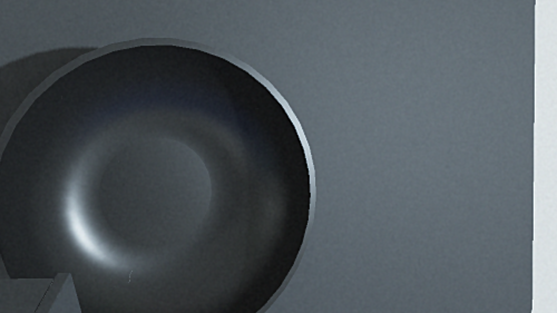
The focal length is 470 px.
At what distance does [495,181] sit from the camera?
33.9 cm

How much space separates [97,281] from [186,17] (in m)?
0.137

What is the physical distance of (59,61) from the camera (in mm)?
218

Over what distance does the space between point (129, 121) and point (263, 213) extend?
0.082m

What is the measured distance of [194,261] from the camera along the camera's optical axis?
0.804 feet

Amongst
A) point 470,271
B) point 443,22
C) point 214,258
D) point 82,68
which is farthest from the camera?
point 470,271

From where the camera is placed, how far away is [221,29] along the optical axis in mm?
249

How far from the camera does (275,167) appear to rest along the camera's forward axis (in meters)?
0.245

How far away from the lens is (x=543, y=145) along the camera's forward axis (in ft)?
1.170

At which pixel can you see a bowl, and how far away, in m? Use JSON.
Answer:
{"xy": [154, 195], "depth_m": 0.236}

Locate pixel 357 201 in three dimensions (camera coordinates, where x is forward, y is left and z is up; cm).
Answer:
(29.1, -4.8, -2.8)

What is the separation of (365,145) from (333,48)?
0.062 meters

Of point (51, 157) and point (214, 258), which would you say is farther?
point (214, 258)

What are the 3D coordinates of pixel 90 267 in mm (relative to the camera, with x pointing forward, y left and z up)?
(221, 89, -53)

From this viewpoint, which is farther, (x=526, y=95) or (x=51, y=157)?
(x=526, y=95)

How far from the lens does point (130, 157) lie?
9.06 inches

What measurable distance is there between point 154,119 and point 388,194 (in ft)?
0.503

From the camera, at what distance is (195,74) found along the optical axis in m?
0.223
